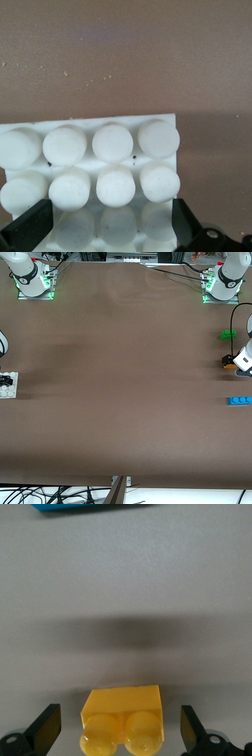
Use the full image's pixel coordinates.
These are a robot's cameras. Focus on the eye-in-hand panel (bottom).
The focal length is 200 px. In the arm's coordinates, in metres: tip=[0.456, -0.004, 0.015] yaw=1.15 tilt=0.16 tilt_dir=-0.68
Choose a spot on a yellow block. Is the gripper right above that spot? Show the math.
Yellow block: pixel (123, 716)
Where the gripper would land: (121, 709)
Offset right in the picture ≈ 0.002 m
Offset up in the picture ≈ 0.001 m
Picture right, in the arm's axes = (cos(yaw), sin(yaw)) = (cos(1.15), sin(1.15)) = (0.408, 0.913)
Picture up, in the arm's axes = (-sin(yaw), cos(yaw)) = (-0.913, 0.408)
Move = offset right * picture right + offset up * picture up = 0.002 * (0.408, 0.913) + 0.001 * (-0.913, 0.408) = (0.000, 0.002) m
New position = tip + move = (0.456, -0.004) + (0.000, 0.002) = (0.456, -0.002) m
Distance to move = sqrt(0.000^2 + 0.002^2) = 0.002 m
Lined up (within 0.02 m)? 0.002 < 0.02, so yes
